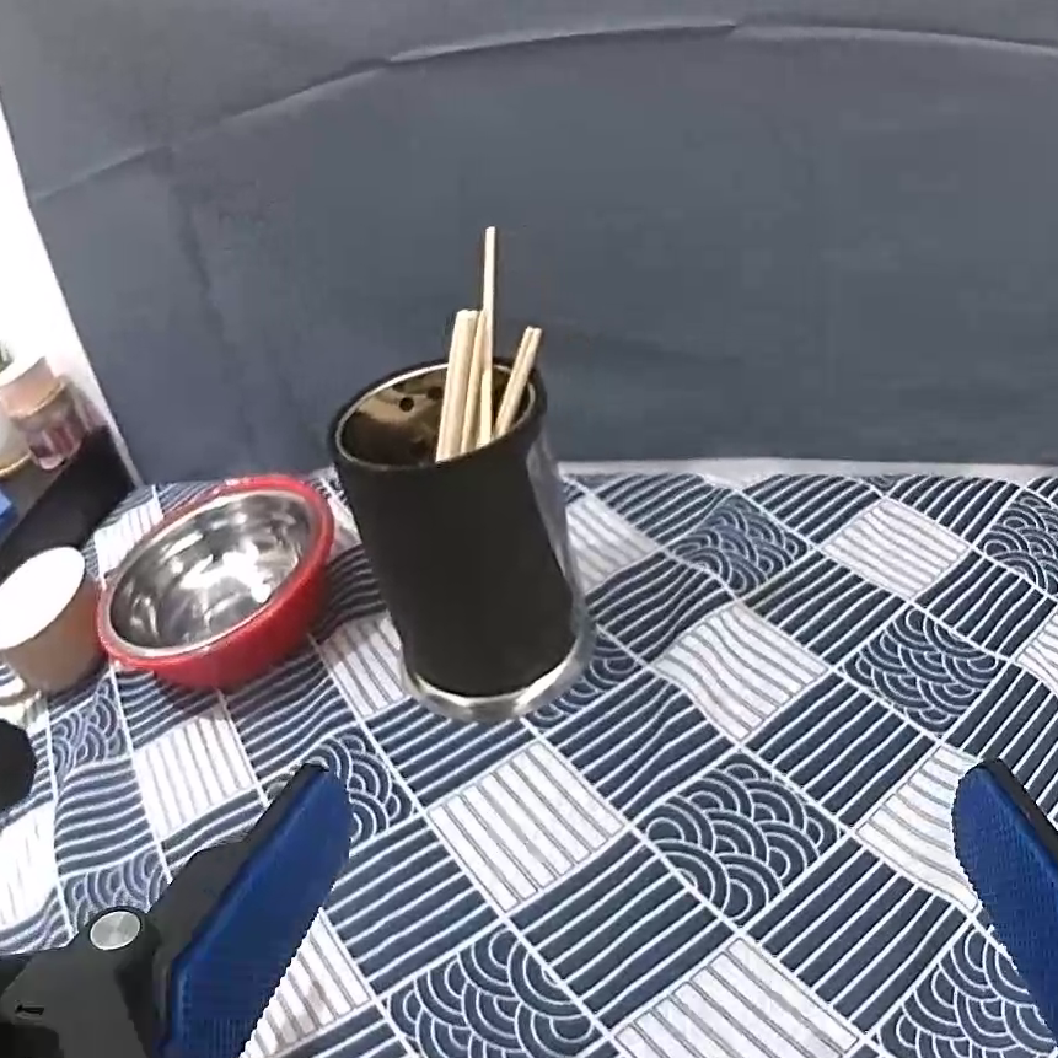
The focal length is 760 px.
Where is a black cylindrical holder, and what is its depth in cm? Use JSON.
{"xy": [462, 537], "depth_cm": 33.3}
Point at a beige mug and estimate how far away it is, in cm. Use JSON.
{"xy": [39, 621], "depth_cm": 39.3}
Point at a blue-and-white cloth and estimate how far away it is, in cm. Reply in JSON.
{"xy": [654, 1014], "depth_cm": 27.8}
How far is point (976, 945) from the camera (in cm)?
28.2
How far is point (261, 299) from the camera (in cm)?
49.4
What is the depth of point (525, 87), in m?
0.383
